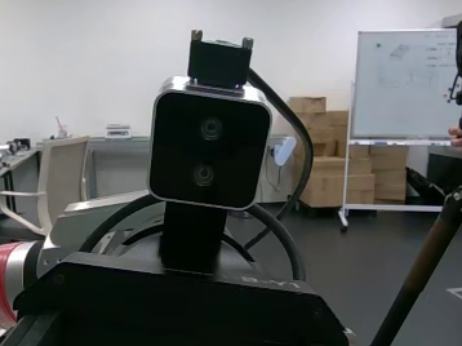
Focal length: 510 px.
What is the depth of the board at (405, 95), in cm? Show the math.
Physical size ≈ 88.7 cm
Opposite edges: (405, 31), (405, 138)
Apparent size = 138 - 31 = 107 px
Distance from the camera = focal length · physical size / apparent size = 510 · 88.7 / 107 = 422.8 cm
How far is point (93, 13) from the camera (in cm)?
467.1
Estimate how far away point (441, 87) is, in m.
4.310
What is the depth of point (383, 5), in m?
4.989
